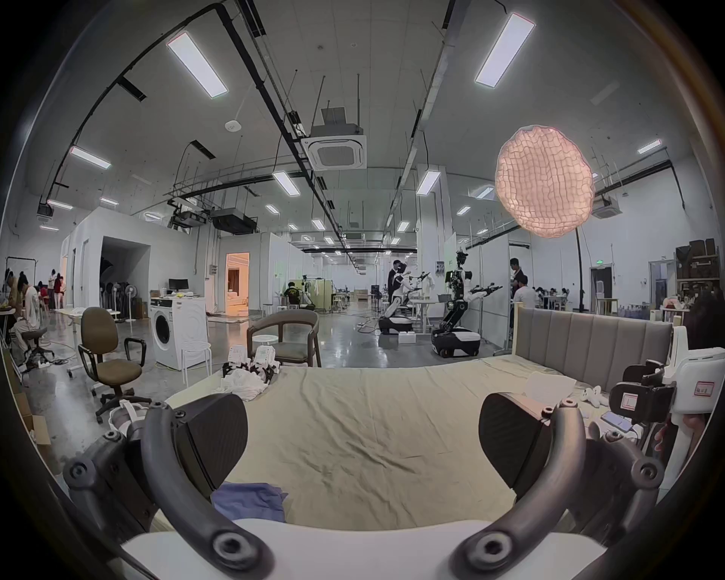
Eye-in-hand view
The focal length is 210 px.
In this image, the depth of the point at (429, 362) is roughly 268.9 cm.
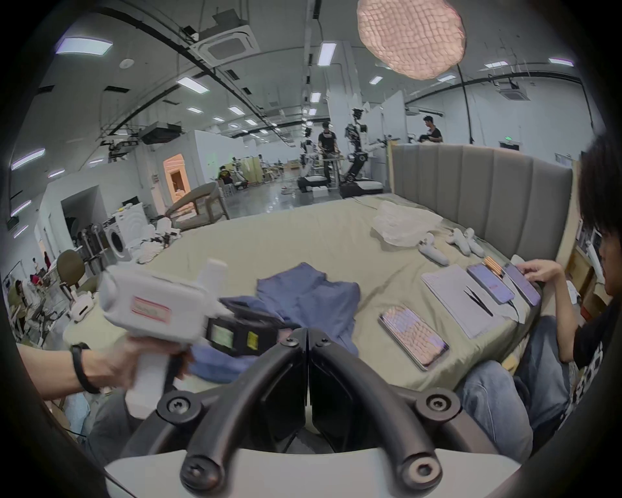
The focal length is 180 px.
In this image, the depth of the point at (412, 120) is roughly 647.4 cm.
